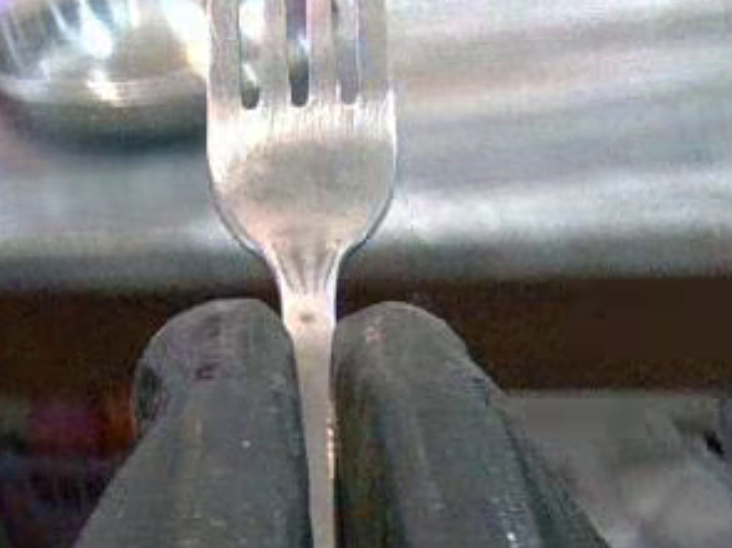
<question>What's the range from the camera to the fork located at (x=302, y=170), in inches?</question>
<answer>About 4.9in.</answer>
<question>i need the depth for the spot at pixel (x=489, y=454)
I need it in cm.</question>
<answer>About 7.0cm.</answer>
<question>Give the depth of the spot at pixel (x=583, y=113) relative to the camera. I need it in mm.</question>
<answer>About 381mm.</answer>
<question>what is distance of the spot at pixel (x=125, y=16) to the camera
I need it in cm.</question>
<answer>About 44.3cm.</answer>
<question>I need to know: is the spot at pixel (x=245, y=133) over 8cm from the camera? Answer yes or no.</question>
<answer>Yes.</answer>
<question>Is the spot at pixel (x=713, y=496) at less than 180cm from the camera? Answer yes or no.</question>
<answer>Yes.</answer>
